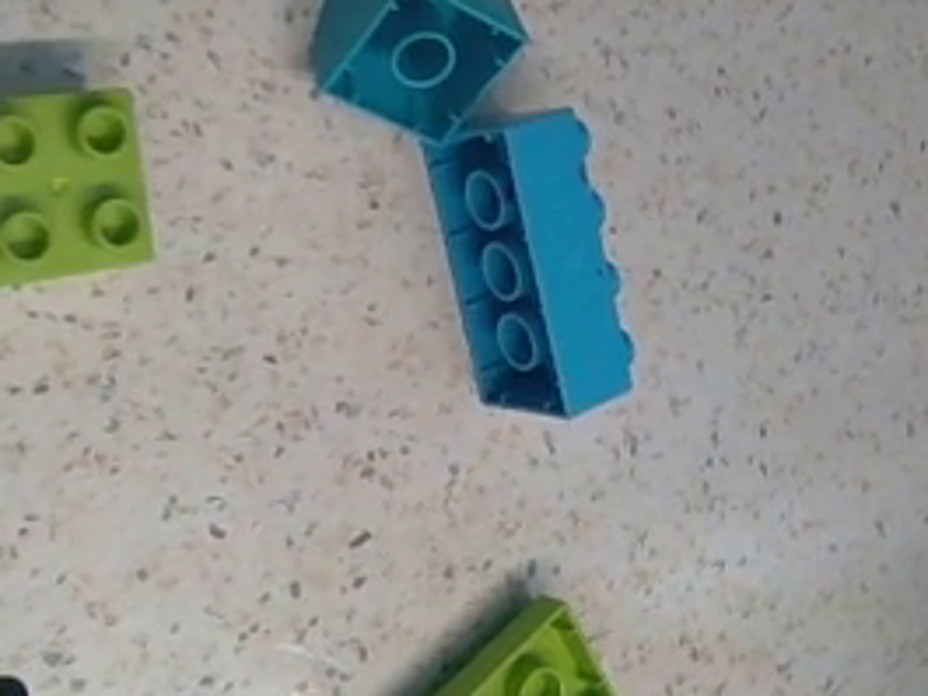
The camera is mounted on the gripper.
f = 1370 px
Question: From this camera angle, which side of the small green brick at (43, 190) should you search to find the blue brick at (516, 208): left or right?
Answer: Right.

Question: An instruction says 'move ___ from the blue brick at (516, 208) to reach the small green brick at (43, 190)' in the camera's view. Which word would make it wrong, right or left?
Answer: Right.

